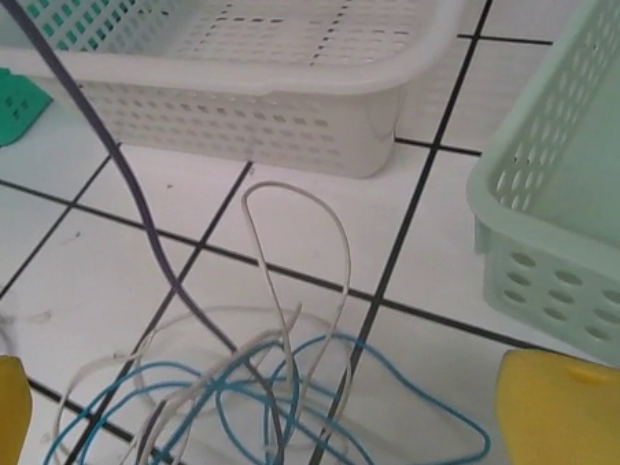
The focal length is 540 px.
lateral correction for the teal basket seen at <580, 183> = right
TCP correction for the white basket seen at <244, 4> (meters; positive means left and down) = +0.007, -0.006
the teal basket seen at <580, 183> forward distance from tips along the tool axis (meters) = 0.166
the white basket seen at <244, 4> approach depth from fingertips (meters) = 0.385
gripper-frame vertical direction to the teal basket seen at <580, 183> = down
